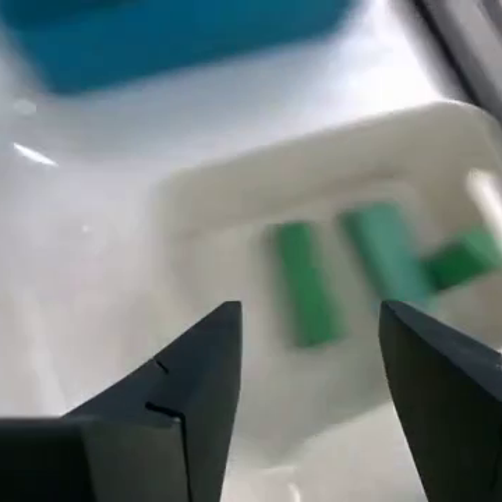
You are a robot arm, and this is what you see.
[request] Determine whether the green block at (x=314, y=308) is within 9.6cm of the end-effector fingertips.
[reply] no
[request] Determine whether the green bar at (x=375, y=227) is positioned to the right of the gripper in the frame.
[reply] yes
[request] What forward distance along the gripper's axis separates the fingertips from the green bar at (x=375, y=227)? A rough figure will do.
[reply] 16cm from the fingertips.
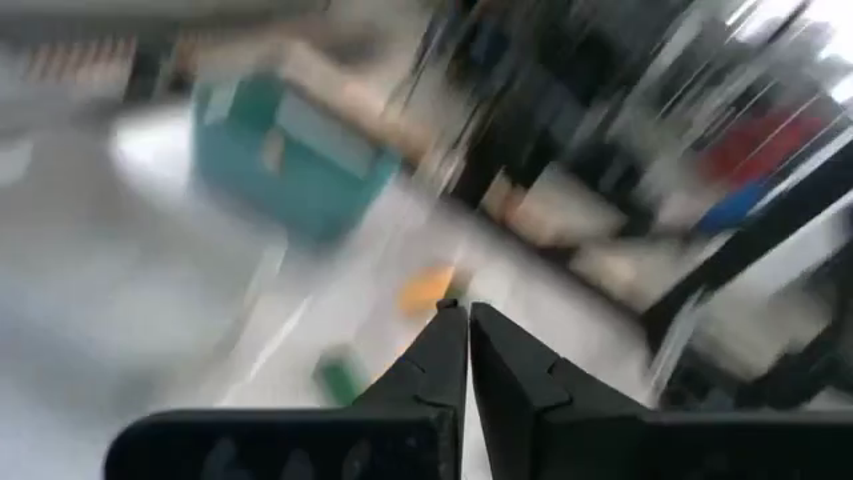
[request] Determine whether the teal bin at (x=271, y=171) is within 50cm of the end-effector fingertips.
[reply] yes
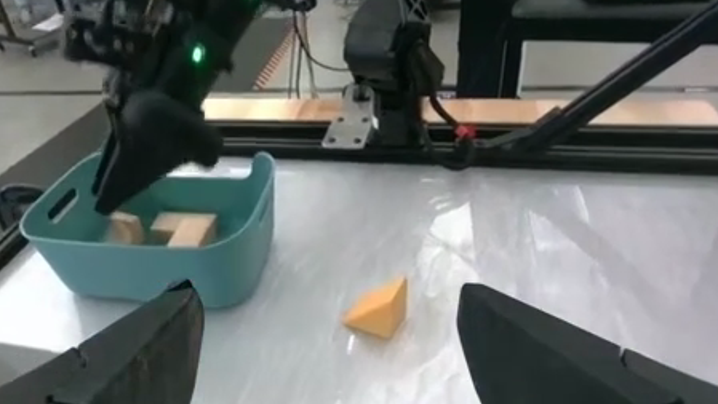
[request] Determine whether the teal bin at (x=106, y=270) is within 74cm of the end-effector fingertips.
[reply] yes
